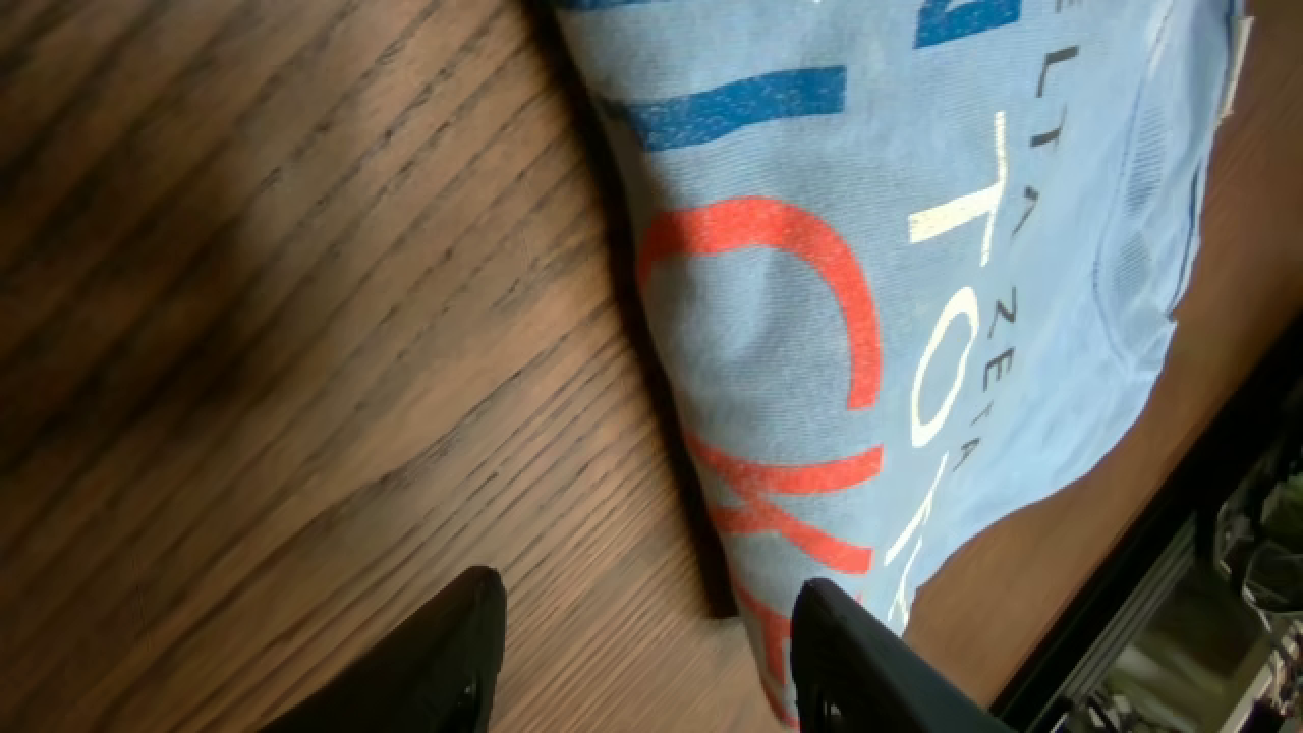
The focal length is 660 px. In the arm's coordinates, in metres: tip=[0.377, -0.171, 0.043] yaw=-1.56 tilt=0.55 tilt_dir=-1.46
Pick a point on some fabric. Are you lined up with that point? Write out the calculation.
Fabric: pixel (917, 165)
Where the gripper would land: (516, 441)
Offset right in the picture ≈ 0.068 m
Offset up in the picture ≈ 0.055 m
Picture right, in the arm's axes = (cos(yaw), sin(yaw)) = (cos(-1.56), sin(-1.56)) = (0.011, -1.000)
Picture up, in the arm's axes = (-sin(yaw), cos(yaw)) = (1.000, 0.011)
Move = offset right × picture right + offset up × picture up = 0.068 × (0.011, -1.000) + 0.055 × (1.000, 0.011) = (0.056, -0.067) m
Goal = tip + move = (0.377, -0.171) + (0.056, -0.067) = (0.433, -0.238) m
Length of the move = √(0.056² + (-0.067)²) = 0.087 m
Lined up (within 0.02 m)? 0.087 ≥ 0.02, so no
